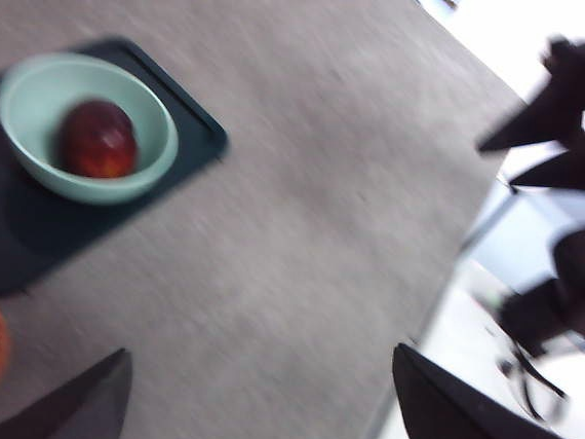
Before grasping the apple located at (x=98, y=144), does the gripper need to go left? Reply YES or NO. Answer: YES
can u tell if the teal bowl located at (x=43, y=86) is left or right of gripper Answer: left
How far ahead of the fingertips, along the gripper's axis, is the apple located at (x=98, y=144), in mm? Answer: ~242 millimetres
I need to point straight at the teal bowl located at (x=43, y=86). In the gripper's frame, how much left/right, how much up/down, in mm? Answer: left: 173 millimetres, up: 60 millimetres
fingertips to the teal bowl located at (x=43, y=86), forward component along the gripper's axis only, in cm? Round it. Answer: ~28 centimetres
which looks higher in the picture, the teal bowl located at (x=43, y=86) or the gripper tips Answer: the teal bowl located at (x=43, y=86)
